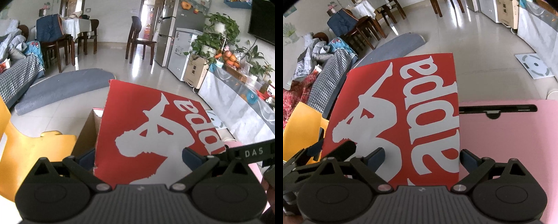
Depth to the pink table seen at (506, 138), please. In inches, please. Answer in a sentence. The depth is 9.8 in.
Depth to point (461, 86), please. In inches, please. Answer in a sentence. The depth is 27.7 in.
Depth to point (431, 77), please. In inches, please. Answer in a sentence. The depth is 6.7 in.
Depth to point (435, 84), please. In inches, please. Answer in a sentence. The depth is 6.4 in.
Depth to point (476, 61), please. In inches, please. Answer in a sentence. The depth is 29.9 in.
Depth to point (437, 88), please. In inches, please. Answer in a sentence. The depth is 6.3 in.
